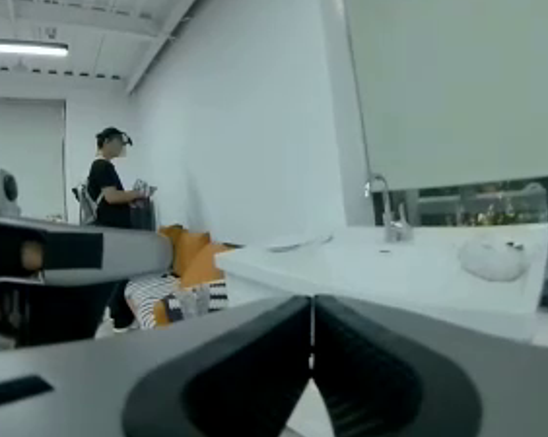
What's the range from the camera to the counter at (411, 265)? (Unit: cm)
80.8 cm

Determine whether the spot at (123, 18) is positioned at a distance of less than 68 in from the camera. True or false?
false

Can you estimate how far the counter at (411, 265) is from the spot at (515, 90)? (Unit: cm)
70.2 cm

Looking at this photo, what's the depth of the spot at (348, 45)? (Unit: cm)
123.2 cm

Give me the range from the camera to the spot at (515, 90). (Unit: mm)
730 mm

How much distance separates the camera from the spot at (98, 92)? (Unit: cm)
372.2 cm

